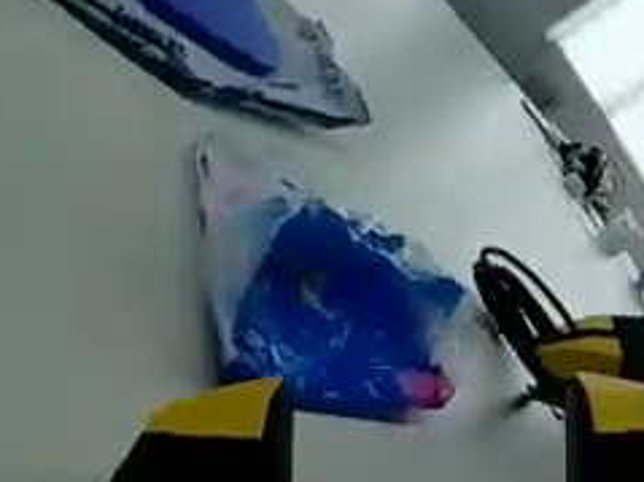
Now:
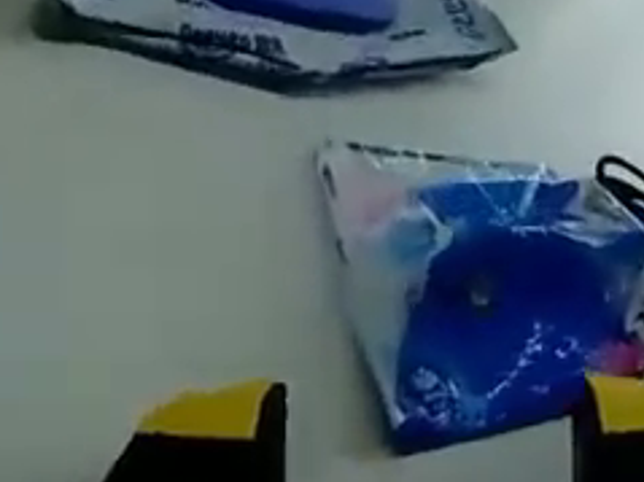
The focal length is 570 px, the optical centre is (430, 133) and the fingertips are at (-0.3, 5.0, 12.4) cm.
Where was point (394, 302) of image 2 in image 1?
[240, 269]
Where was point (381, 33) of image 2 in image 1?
[263, 78]
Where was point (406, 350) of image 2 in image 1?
[243, 311]
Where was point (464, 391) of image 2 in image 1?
[285, 362]
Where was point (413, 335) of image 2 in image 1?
[250, 300]
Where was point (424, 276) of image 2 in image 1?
[267, 247]
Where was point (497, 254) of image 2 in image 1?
[324, 256]
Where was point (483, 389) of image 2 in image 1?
[302, 367]
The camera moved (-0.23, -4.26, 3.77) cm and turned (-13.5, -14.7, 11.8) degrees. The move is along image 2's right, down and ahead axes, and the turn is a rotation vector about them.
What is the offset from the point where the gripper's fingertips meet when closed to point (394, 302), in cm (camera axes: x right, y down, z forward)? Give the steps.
Match in image 1: (240, 269)
Lens distortion: significant, but it mostly cancels in the depth
Corrected for the turn = (240, 269) rotated by (13.5, 14.7, -11.8) degrees = (412, 148)
Parallax in y = 148 − 302 = -154 px
Pixels from centre = 148 − 133 = 15 px
Depth = (focal length × move down − pixels from centre × move ahead) ÷ parallax = (570 × (-4.26) − 15 × 3.77) ÷ (-154) = (-2428.2 − 56.55) ÷ (-154) = -2484.75 ÷ (-154) = 16.1 cm
Right of the camera ≈ -1.1 cm
Down from the camera ≈ 5.0 cm
Offset = (right, down, depth) − fingertips = (-1.1, 5.0, 16.1) − (-0.3, 5.0, 12.4) = (-0.8, 0.0, 3.7) cm
Is that point where the fingertips would close? no
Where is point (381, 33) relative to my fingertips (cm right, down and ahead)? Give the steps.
Match in image 1: (263, 78)
Lens distortion: small
Corrected for the turn = (263, 78) rotated by (13.5, 14.7, -11.8) degrees = (388, -36)
Parallax in y = -36 − 33 = -69 px
Pixels from centre = -36 − 133 = -169 px
Depth = (focal length × move down − pixels from centre × move ahead) ÷ parallax = (570 × (-4.26) − (-169) × 3.77) ÷ (-69) = (-2428.2 − (-637.13)) ÷ (-69) = -1791.07 ÷ (-69) = 26.0 cm
Right of the camera = (x − centre x) × depth ÷ focal length = (381 − 430) × 26.0 ÷ 570 = -2.2 cm
Down from the camera = (y − centre y) × depth ÷ focal length = (33 − 133) × 26.0 ÷ 570 = -4.6 cm
Offset = (right, down, depth) − fingertips = (-2.2, -4.6, 26.0) − (-0.3, 5.0, 12.4) = (-1.9, -9.6, 13.6) cm
Is that point where the fingertips would close? no
